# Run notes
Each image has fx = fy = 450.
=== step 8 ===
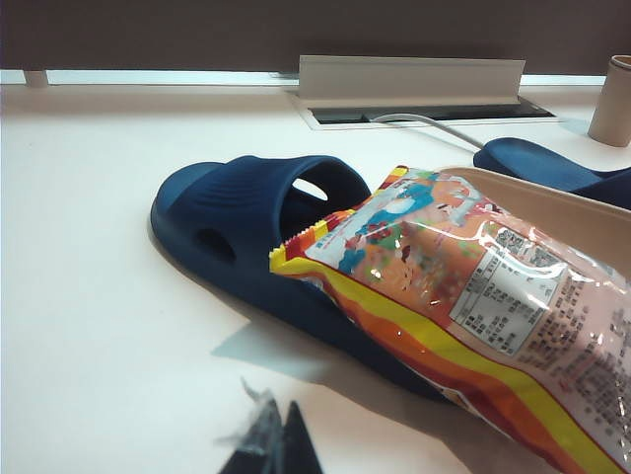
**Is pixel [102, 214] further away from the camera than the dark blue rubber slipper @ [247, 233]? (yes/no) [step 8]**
yes

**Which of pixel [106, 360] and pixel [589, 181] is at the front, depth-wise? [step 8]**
pixel [106, 360]

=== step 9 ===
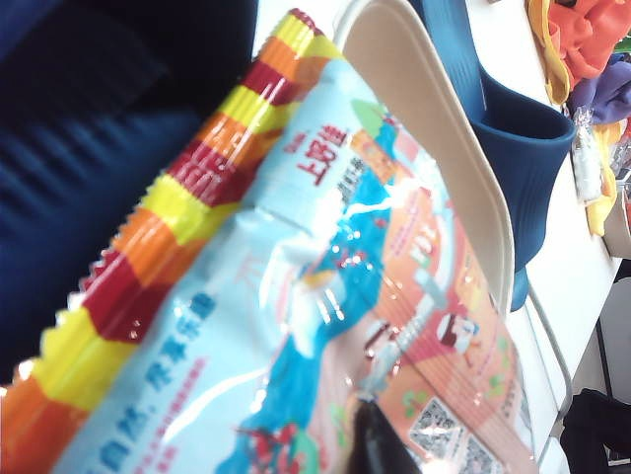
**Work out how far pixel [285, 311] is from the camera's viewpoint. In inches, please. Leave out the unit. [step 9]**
3.3

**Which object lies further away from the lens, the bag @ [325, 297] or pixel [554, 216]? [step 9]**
pixel [554, 216]

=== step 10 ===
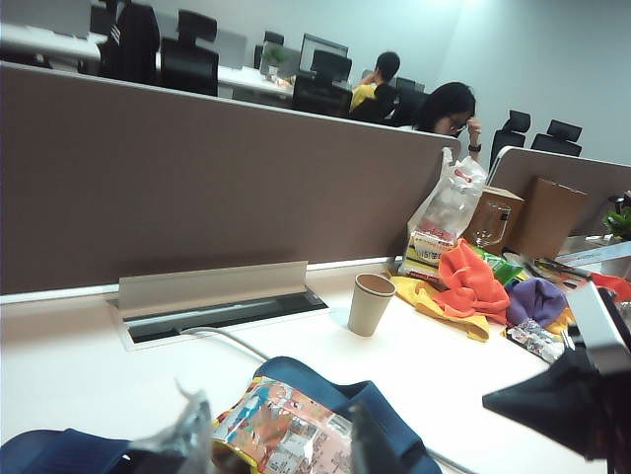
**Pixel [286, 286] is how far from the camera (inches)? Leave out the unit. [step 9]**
3.3

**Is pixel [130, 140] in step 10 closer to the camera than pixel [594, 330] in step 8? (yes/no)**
no

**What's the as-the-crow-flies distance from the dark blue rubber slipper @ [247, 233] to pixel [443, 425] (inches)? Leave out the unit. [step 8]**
5.9

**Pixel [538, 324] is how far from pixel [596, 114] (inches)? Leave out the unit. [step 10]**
157.3

